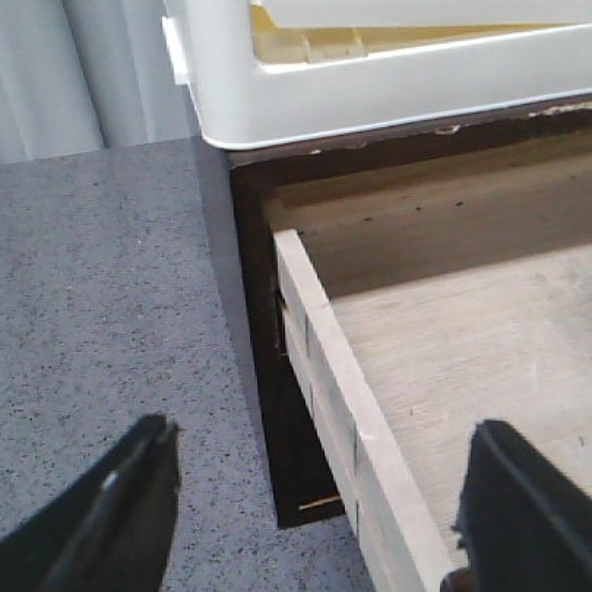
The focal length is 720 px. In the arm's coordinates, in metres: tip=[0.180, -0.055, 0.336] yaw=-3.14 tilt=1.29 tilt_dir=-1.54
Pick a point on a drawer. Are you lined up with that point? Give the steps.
Drawer: at (582, 285)
Where the gripper would land if it went straight down: below the image
Error right in the image ≈ 0.113 m
Error up in the image ≈ 0.186 m
Image right, in the arm's axes = (cos(yaw), sin(yaw)) = (cos(-3.14), sin(-3.14)) = (-1.000, -0.002)
Image up, in the arm's axes = (-sin(yaw), cos(yaw)) = (0.002, -1.000)
Move = error right × image right + error up × image up = 0.113 × (-1.000, -0.002) + 0.186 × (0.002, -1.000) = (-0.113, -0.186) m
New position = tip + move = (0.180, -0.055) + (-0.113, -0.186) = (0.067, -0.241) m
Distance to move = √((-0.113)² + (-0.186)²) = 0.218 m
Lined up (within 0.02 m)? 0.218 ≥ 0.02, so no
